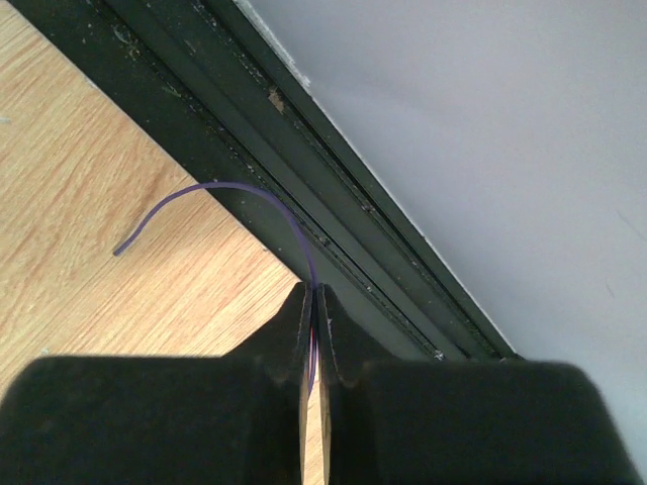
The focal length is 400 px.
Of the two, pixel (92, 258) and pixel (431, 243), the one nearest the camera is pixel (92, 258).
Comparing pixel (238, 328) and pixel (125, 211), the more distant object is pixel (238, 328).
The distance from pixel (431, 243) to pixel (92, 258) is 0.20 metres.
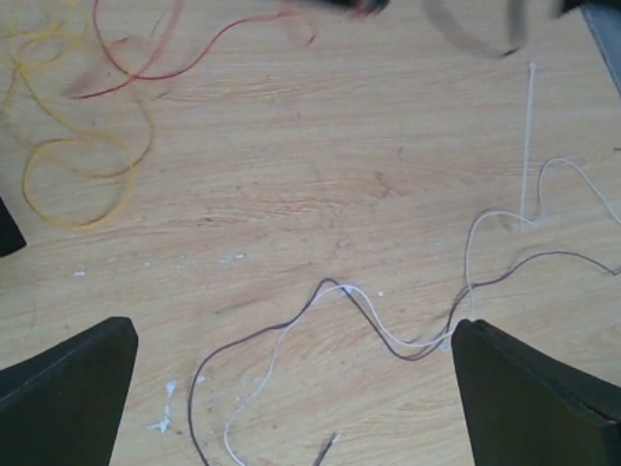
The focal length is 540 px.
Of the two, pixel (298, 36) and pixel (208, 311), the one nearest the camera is pixel (208, 311).
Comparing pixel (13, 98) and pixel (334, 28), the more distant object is pixel (334, 28).
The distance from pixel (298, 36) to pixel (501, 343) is 0.52 metres.
